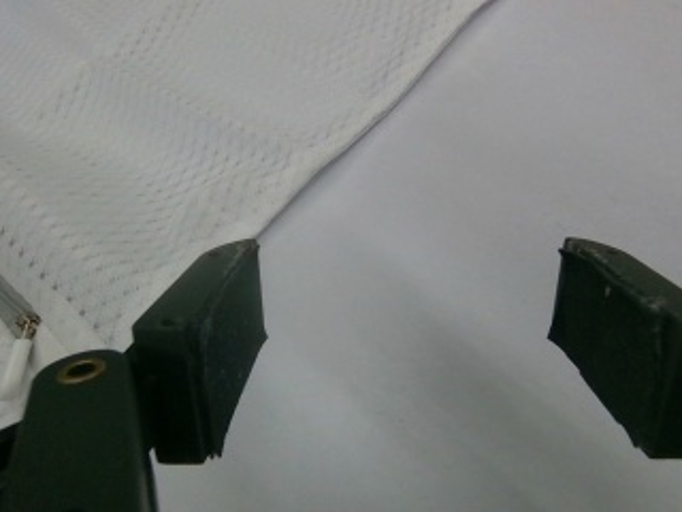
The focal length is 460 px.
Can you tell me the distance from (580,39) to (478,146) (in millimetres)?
80

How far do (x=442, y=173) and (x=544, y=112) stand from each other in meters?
0.052

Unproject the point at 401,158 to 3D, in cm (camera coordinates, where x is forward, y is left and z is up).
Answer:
(18.3, -2.5, 3.9)

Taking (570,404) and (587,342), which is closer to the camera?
(587,342)

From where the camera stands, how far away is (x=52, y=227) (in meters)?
0.191

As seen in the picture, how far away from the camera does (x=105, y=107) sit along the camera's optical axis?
23.0 cm

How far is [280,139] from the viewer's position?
0.197 m

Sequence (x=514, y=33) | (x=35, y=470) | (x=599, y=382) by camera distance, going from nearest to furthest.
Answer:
(x=35, y=470), (x=599, y=382), (x=514, y=33)

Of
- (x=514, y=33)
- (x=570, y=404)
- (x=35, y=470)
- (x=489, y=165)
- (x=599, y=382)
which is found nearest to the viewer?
(x=35, y=470)

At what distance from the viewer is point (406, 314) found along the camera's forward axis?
14.9 cm

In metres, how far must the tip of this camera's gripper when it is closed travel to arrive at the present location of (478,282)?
0.047

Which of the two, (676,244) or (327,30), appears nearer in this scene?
(676,244)

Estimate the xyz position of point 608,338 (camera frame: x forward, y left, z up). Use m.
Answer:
(0.079, -0.048, -0.015)

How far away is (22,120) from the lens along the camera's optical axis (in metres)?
0.236

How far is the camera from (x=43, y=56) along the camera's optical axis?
261 millimetres

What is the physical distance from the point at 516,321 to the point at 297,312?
0.234ft

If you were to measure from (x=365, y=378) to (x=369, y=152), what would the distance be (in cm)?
9.2

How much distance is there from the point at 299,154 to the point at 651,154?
0.444ft

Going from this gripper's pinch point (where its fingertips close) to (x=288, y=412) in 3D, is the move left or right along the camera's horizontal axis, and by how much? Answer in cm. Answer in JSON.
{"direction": "left", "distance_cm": 3.4}

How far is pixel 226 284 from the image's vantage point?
82mm

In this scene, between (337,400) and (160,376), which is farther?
(337,400)

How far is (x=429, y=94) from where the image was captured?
0.651 feet

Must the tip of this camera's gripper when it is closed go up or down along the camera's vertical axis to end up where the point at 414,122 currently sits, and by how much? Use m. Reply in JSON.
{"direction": "up", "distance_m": 0.062}

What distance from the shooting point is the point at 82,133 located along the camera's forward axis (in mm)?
223

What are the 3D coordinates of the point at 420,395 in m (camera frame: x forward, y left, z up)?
(0.135, -0.024, -0.041)

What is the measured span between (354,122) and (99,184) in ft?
0.359

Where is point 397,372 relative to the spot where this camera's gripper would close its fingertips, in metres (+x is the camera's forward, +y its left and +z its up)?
(0.029, 0.002, -0.029)
